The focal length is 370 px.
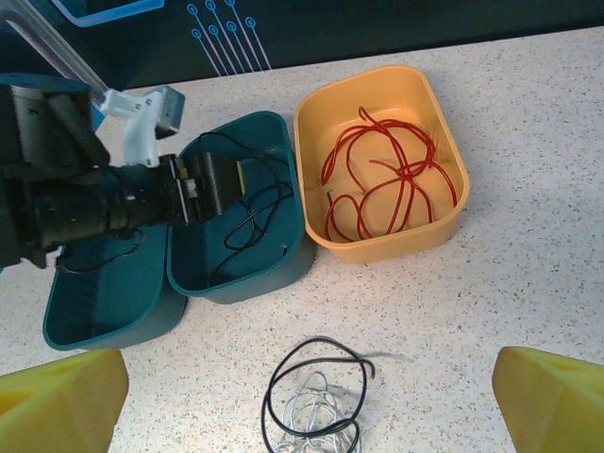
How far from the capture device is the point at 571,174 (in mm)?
376

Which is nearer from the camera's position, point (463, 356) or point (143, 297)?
point (463, 356)

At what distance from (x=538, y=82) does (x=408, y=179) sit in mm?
208

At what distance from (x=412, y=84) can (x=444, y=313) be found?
274 millimetres

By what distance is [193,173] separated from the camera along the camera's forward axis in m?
0.34

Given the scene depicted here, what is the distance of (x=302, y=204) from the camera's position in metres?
0.39

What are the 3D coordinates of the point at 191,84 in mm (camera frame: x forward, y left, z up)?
(725, 221, 288)

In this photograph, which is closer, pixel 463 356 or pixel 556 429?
pixel 556 429

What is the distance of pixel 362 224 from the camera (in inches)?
16.27

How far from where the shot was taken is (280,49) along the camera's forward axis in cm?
62.0

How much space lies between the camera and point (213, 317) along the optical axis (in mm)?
431

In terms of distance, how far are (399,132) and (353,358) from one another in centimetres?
28.7

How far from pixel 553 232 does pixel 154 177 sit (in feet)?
1.24

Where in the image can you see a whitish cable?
(316,415)

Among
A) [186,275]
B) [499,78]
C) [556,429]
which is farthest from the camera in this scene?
[499,78]

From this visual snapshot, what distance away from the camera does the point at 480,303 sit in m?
0.34

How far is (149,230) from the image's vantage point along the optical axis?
1.764ft

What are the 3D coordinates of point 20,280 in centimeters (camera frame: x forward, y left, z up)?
(58.7, 45.5, -8.1)
